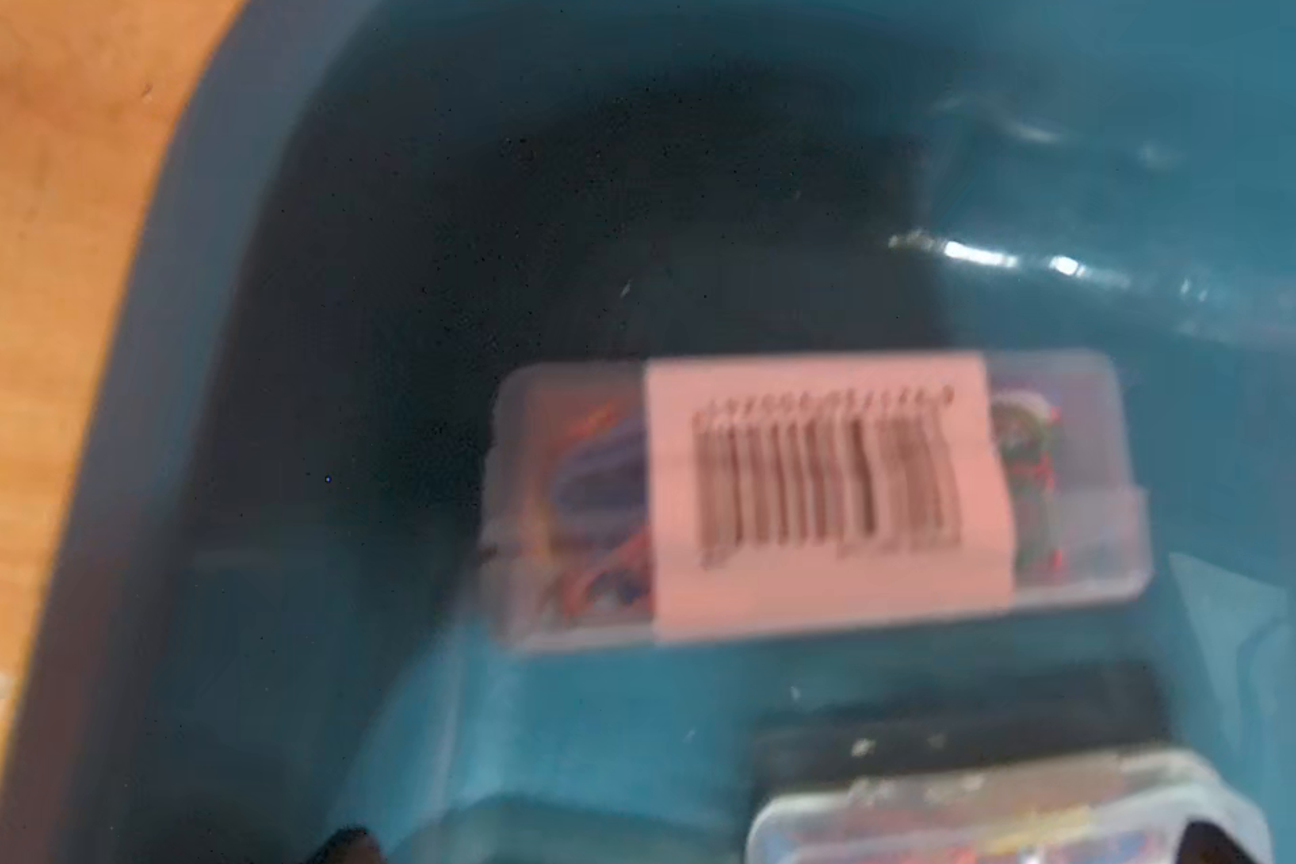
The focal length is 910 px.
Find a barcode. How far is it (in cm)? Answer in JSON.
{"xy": [834, 477], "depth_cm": 9.1}
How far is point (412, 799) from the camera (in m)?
0.127
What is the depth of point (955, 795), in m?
0.130
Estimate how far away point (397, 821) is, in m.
0.126
